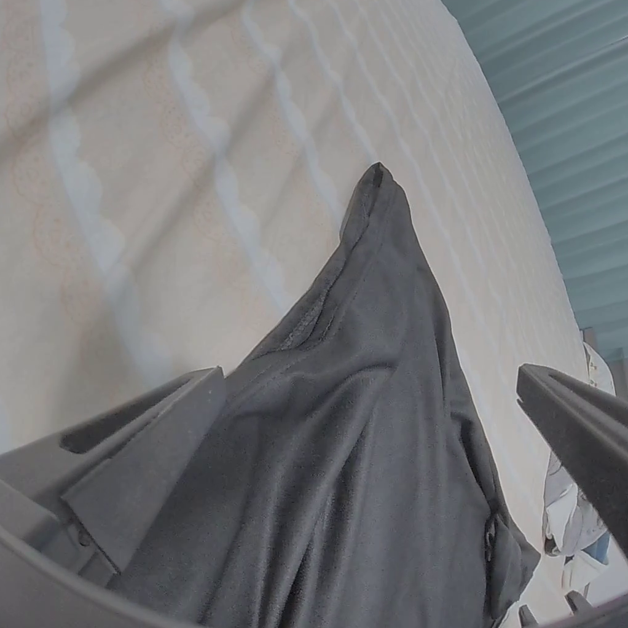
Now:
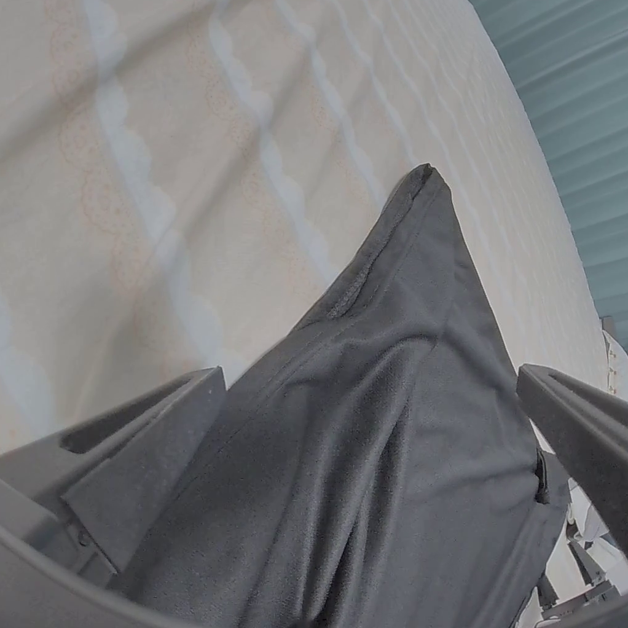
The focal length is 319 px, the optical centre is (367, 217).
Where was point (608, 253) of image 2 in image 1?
[591, 265]
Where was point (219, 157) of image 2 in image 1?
[171, 186]
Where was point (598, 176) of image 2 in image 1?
[579, 189]
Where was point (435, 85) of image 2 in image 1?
[411, 103]
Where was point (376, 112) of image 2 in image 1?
[344, 133]
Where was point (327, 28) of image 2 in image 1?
[296, 47]
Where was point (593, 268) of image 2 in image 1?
[574, 280]
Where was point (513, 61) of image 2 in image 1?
[496, 74]
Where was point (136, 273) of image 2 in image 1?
[85, 306]
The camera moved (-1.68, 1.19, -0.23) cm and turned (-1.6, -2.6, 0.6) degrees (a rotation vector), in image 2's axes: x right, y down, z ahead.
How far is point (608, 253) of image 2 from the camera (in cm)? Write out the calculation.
Same point in image 1: (591, 265)
Lens distortion: too large to triangulate
Depth by eye ≈ 132.8 cm
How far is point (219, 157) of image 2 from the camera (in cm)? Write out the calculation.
Same point in image 1: (171, 186)
Lens distortion: too large to triangulate
Depth by eye ≈ 14.8 cm
